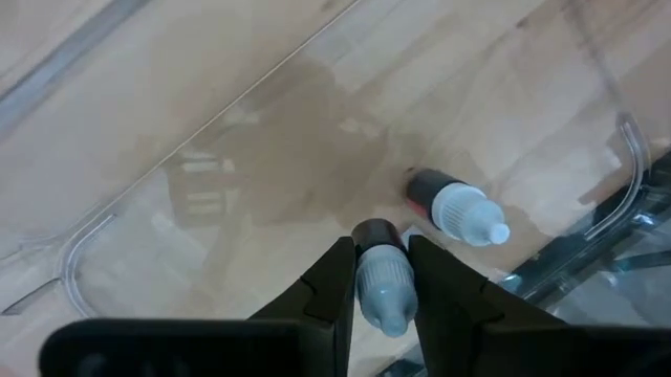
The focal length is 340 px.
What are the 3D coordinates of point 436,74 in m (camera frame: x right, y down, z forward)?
(0.038, -0.045, 0.130)

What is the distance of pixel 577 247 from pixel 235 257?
159 millimetres

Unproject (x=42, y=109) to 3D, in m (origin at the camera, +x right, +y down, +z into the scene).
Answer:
(-0.101, -0.028, 0.114)

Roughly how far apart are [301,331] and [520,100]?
140mm

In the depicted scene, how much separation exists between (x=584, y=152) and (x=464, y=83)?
66 mm

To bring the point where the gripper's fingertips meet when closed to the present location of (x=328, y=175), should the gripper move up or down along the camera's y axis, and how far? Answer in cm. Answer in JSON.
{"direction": "up", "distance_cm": 2.6}

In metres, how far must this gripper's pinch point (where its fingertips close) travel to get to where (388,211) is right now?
0.04

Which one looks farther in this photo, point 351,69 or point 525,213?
point 525,213

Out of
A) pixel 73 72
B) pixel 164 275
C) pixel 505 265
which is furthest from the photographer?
pixel 505 265

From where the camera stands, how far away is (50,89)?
0.371 feet

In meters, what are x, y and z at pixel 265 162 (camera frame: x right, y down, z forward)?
(-0.028, -0.011, 0.130)

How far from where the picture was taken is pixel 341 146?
0.434 feet

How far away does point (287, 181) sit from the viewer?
133mm

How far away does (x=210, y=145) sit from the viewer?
0.12m

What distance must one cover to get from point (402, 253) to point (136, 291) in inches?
4.37

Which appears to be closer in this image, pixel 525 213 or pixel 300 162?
pixel 300 162

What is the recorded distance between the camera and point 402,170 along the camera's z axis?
0.14m

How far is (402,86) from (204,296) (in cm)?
11.7

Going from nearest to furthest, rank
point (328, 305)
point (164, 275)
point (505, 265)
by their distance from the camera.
point (328, 305), point (164, 275), point (505, 265)

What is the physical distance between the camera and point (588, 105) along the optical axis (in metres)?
0.14

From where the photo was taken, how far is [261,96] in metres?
0.12

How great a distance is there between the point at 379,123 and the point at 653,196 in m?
0.14

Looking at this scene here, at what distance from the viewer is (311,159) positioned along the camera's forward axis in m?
0.13

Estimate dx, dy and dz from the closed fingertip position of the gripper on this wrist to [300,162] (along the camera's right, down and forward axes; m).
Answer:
(-0.025, -0.030, 0.022)

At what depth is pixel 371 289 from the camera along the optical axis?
0.08 metres

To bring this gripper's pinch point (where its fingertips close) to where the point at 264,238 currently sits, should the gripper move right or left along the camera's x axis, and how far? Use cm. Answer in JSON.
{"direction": "left", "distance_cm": 4.0}

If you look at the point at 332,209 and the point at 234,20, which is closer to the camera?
the point at 234,20
